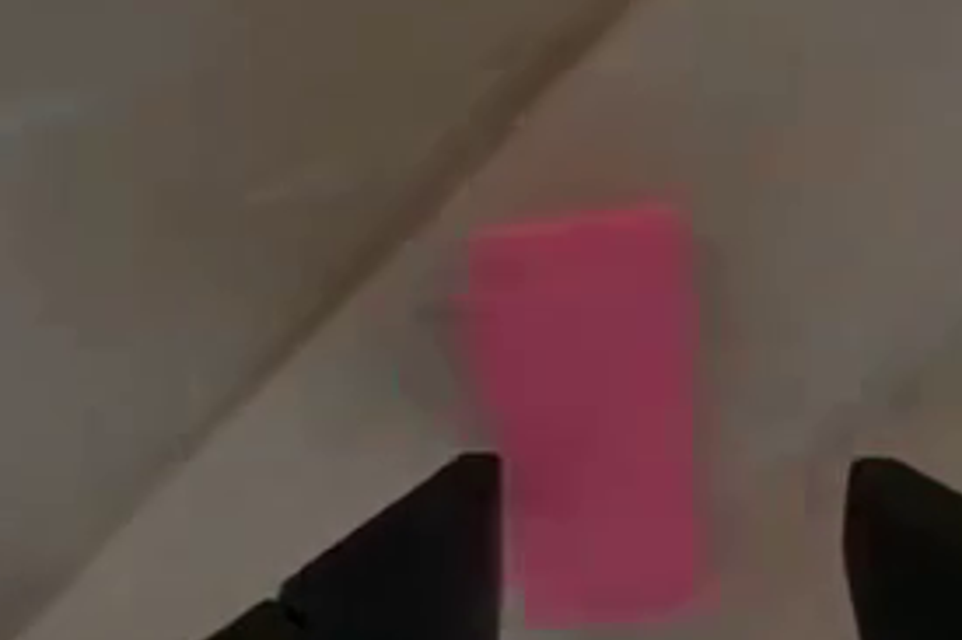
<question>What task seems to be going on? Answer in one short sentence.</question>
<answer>The gripper seems to be lining up to pick up a pink rectangular object.</answer>
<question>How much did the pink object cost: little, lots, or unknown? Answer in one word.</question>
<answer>Unknown</answer>
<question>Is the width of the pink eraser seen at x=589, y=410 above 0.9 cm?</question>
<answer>yes</answer>
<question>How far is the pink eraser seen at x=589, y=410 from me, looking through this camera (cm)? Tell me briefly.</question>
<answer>Looks like 11.6 cm.</answer>
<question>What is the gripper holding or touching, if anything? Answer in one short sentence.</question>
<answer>The gripper is open and doesn't seem to be holding anything, though its left finger looks very close to the pink object and may be touching it.</answer>
